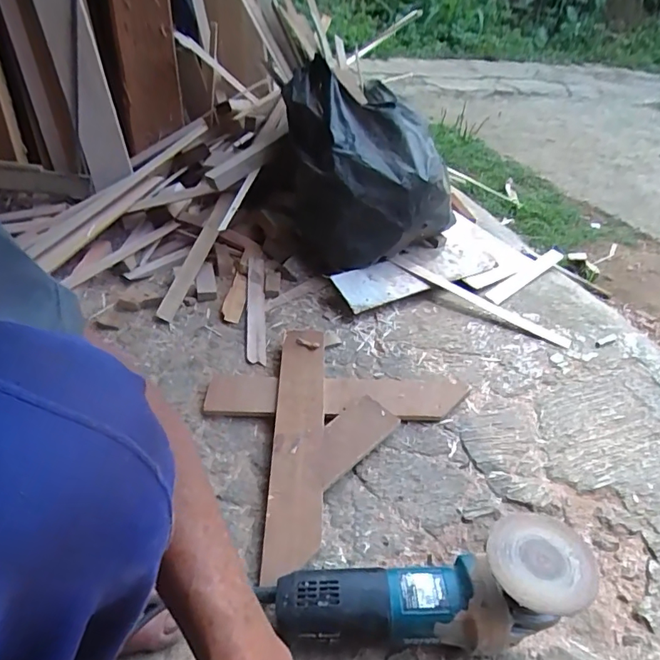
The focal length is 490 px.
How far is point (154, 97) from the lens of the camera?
1.012 metres

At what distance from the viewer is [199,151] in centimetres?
100.4

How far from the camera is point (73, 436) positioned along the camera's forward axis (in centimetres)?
15.6

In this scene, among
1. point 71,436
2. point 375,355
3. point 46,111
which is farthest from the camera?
point 46,111

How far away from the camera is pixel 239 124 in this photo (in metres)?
1.024

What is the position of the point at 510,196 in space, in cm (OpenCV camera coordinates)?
(52.2, -38.4, 141.4)

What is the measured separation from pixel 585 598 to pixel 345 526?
24.5cm

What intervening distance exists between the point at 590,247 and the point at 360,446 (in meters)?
0.962

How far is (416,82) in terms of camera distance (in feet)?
6.909

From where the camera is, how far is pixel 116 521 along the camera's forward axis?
6.46 inches

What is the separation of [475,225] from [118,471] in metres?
1.002

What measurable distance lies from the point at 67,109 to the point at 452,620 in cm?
108.9

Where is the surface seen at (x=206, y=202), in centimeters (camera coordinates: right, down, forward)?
(-26.7, -27.6, 106.2)

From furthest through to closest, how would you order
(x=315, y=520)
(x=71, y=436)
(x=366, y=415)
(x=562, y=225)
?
(x=562, y=225) > (x=366, y=415) > (x=315, y=520) > (x=71, y=436)

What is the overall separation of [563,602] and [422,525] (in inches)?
7.34

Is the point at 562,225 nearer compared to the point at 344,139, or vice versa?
the point at 344,139

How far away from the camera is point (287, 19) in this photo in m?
0.846

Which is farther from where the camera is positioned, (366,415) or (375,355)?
(375,355)

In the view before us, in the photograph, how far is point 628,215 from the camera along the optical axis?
1348 mm

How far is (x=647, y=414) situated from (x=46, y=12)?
1.211m

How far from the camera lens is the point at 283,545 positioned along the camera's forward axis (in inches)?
20.49

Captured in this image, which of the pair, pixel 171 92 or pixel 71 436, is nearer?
pixel 71 436

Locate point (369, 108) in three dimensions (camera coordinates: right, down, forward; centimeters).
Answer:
(6.7, -37.4, 82.7)
